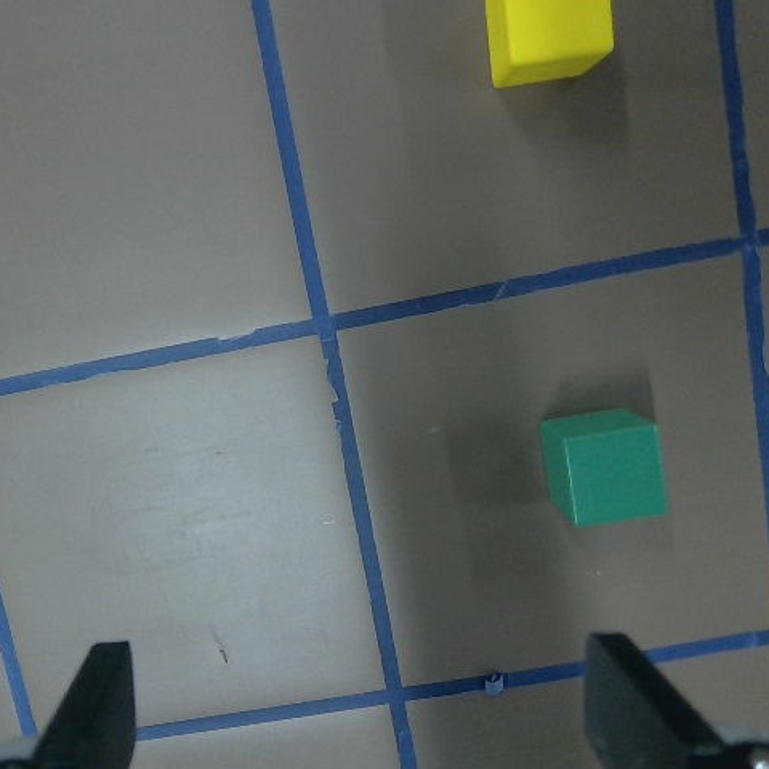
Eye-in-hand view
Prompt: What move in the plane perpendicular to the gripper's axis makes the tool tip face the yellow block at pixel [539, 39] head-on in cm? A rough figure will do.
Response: 10 cm right, 20 cm up.

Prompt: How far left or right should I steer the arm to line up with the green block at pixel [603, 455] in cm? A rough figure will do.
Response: 15 cm right.

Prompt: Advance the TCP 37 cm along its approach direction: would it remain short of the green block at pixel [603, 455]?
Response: Nope.

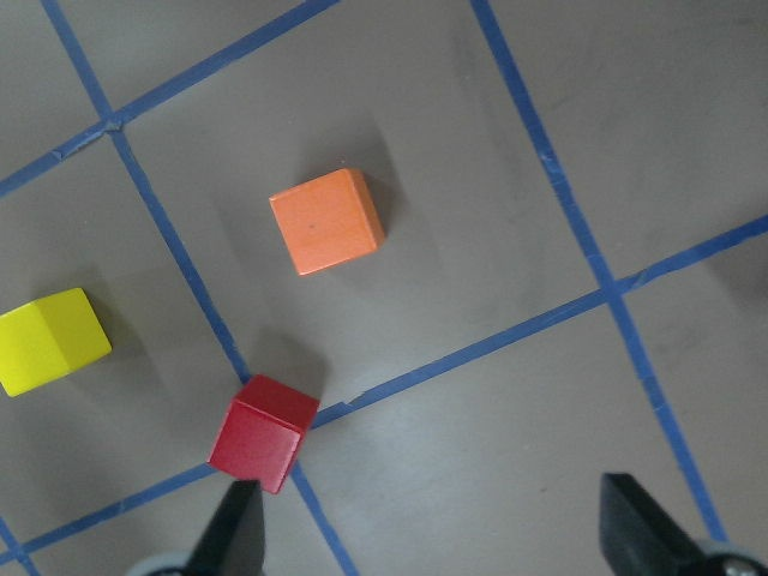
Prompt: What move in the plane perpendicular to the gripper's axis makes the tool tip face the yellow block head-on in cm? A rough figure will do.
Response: 22 cm left, 1 cm up.

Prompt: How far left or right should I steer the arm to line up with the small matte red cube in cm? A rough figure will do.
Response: 8 cm left.

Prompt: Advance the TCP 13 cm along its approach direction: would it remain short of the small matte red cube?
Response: Yep.

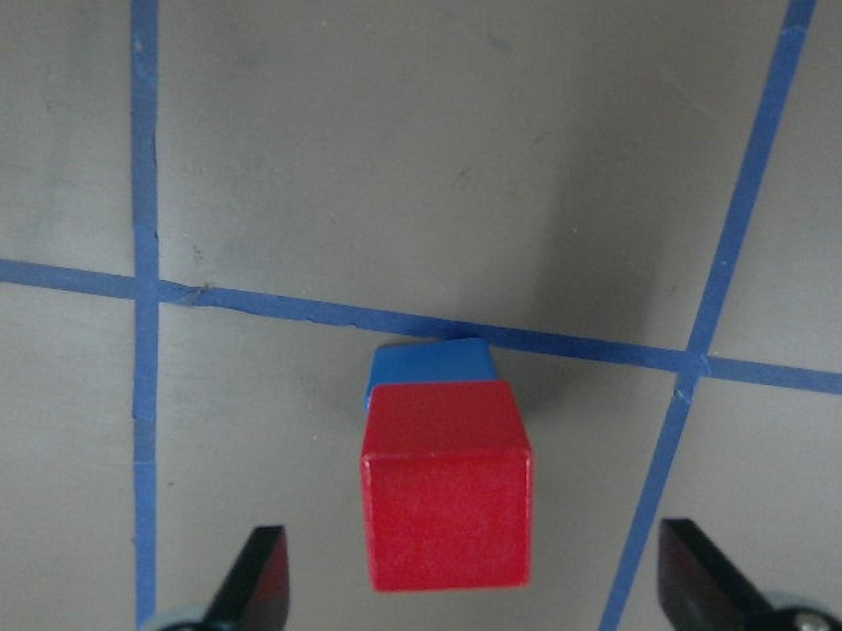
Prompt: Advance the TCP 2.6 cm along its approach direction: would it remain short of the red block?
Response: Nope.

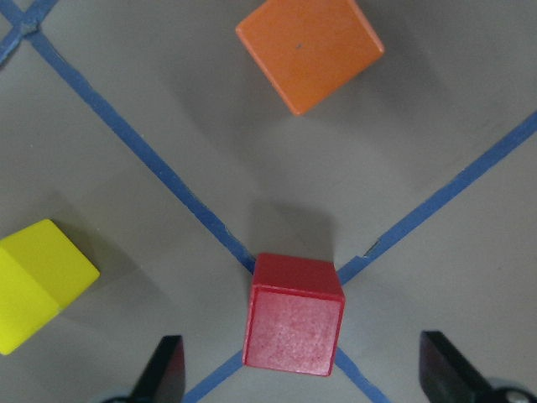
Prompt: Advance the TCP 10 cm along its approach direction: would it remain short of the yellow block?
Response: Nope.

